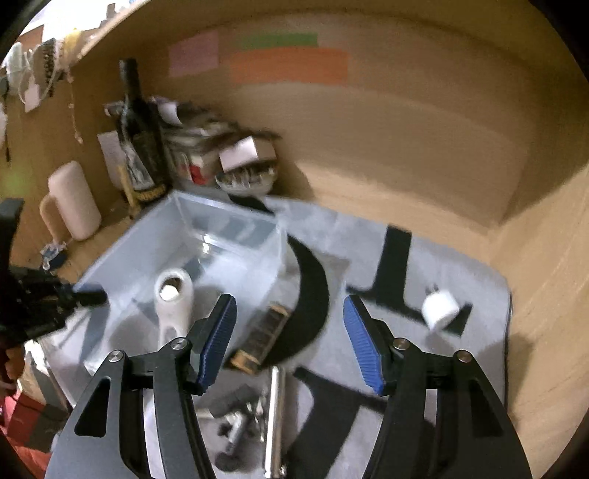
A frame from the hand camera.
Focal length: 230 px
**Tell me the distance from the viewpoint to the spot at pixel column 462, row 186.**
28.2 centimetres.

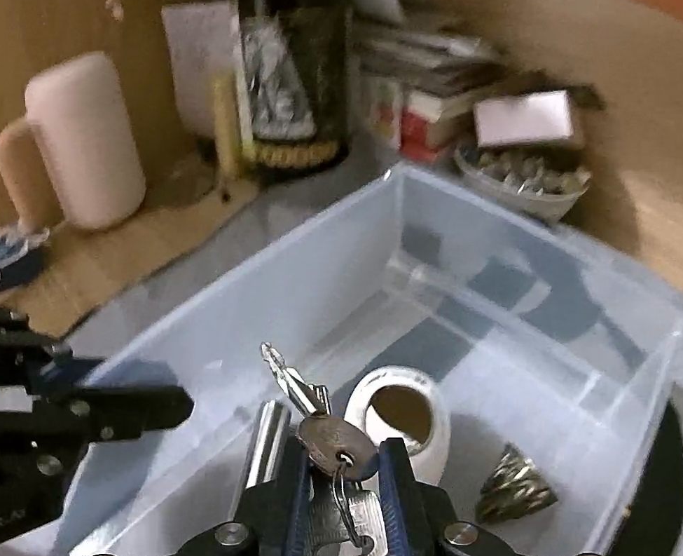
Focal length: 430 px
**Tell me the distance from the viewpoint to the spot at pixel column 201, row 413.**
18.6 centimetres.

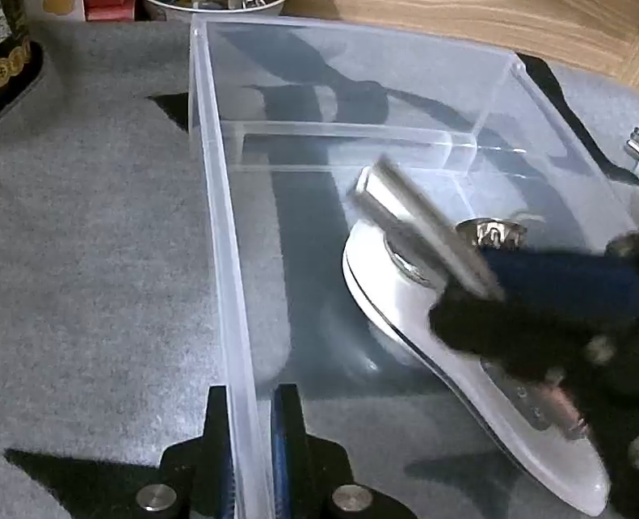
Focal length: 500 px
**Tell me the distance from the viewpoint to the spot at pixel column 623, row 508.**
7.2 centimetres.

